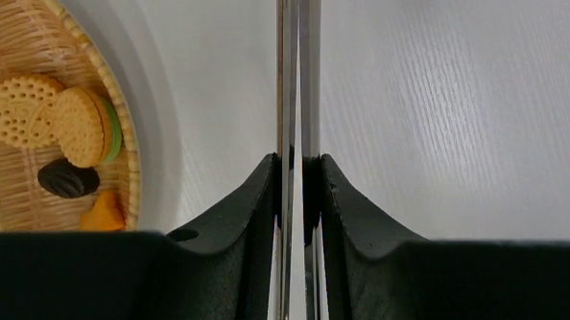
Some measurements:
Query: How far is the food at pixel (x=29, y=97) beyond where the jaws currently end, along the gripper axis?
[A] 7.6 centimeters [B] 5.4 centimeters
Result: A
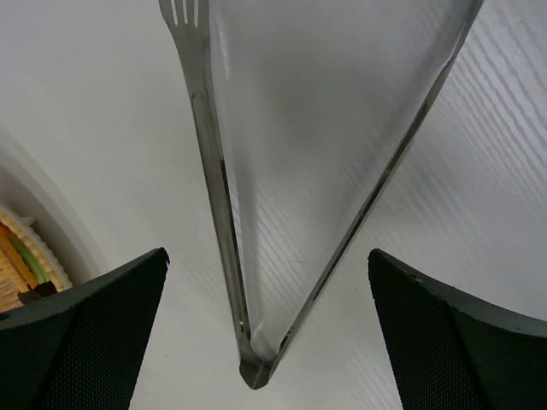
Query: How far is the food at pixel (x=32, y=275) beyond where the jaws currently end, along the gripper axis?
[A] 5.7 centimeters [B] 3.6 centimeters
Result: B
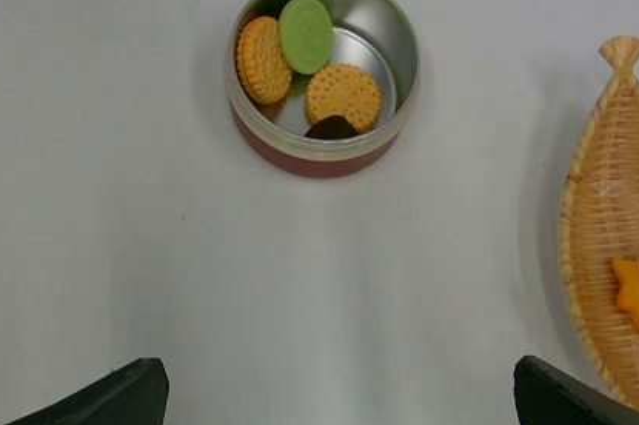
Query: How far is the orange woven leaf-shaped tray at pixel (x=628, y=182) beyond where the jaws currently end, along the gripper axis?
[A] 11.1 centimeters [B] 23.3 centimeters [C] 5.3 centimeters [D] 48.9 centimeters
Result: B
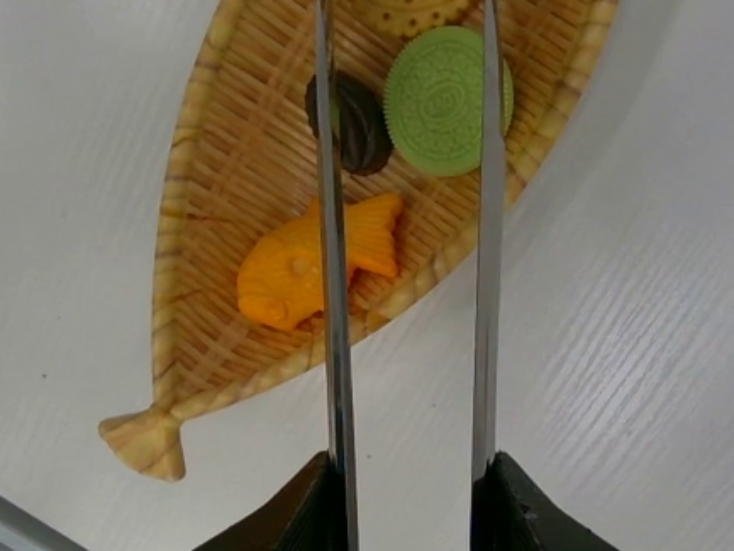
Query: How far is the orange fish-shaped tray at pixel (x=243, y=155) beyond where the jaws currently end, along the gripper axis?
[A] 11.7 centimeters [B] 6.1 centimeters
Result: A
